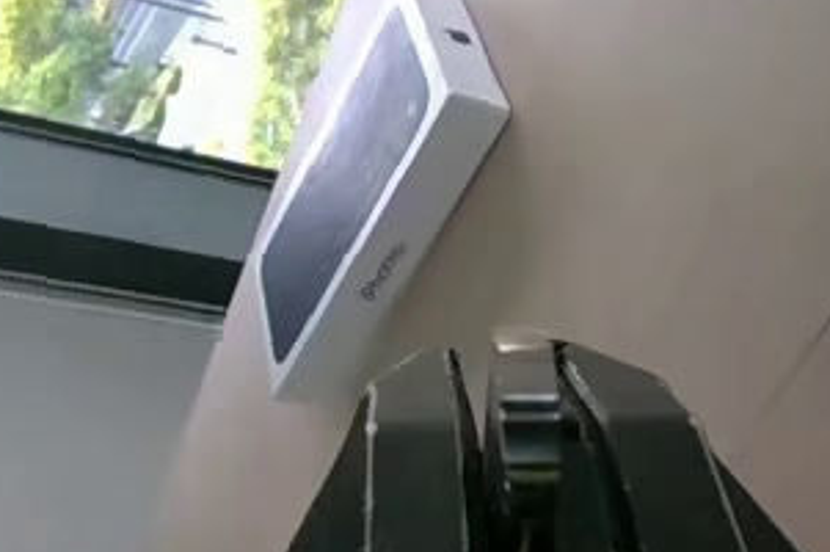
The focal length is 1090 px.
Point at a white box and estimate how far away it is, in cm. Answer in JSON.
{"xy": [415, 120], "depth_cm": 40.7}
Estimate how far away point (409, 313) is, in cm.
44.8
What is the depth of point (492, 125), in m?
0.40
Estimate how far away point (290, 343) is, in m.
0.48
